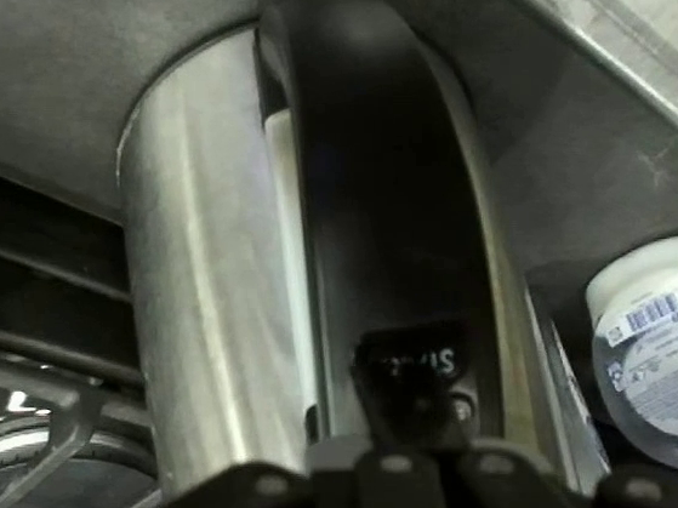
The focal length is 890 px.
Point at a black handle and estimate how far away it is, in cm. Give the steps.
Pixel: (391, 207)
Edge pixels: (303, 233), (478, 205)
Apparent size = √((478 - 303)² + (233 - 205)²) = 177 px
True size ≈ 3.7 cm
Depth = focal length · true size / apparent size = 890 · 3.7 / 177 = 18.6 cm
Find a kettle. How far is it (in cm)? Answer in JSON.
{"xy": [326, 278], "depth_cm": 18.6}
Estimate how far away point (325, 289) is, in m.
0.186
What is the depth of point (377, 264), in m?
0.185
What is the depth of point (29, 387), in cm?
35.9
